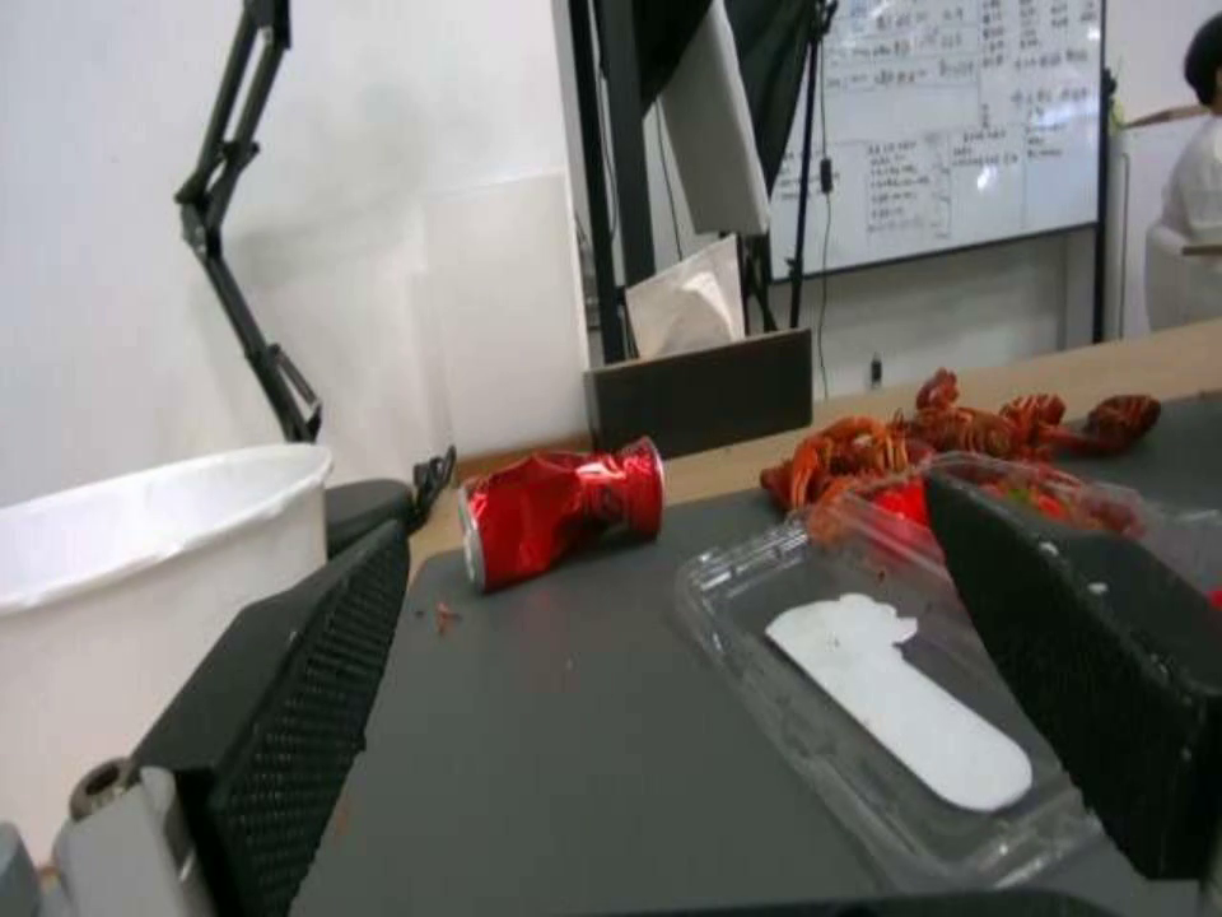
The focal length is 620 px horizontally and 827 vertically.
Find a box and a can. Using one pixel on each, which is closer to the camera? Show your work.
Box: pixel (880, 689), depth ≈ 25.3 cm
Can: pixel (559, 506), depth ≈ 41.1 cm
Comparison: 25.3 < 41.1
Closer: box
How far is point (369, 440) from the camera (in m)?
0.710
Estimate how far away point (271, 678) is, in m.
0.077
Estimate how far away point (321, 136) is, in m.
0.655
